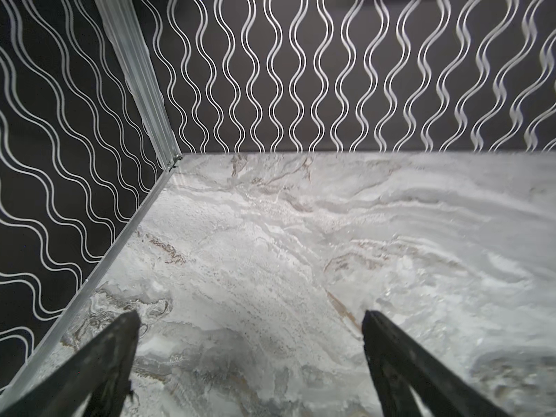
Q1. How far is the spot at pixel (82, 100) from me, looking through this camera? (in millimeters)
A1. 304

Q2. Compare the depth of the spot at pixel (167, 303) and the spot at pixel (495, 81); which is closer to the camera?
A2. spot at pixel (167, 303)

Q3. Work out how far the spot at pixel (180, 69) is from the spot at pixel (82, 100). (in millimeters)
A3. 180

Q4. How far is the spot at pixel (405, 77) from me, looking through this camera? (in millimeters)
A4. 414

